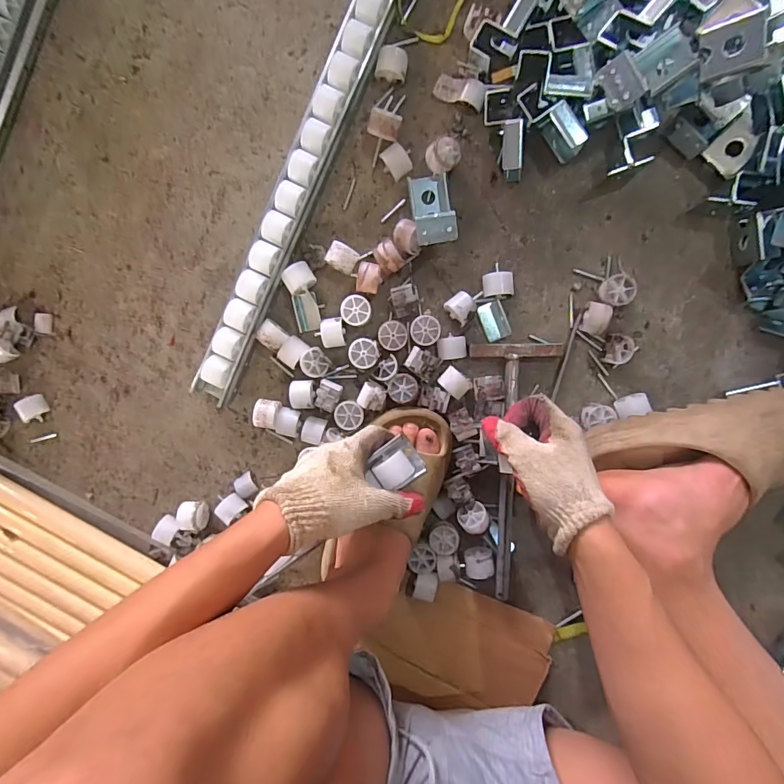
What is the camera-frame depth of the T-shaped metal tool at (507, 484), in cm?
52.0
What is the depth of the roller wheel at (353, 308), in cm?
52.1
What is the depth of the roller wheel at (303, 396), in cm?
54.0
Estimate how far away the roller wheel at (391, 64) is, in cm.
49.5
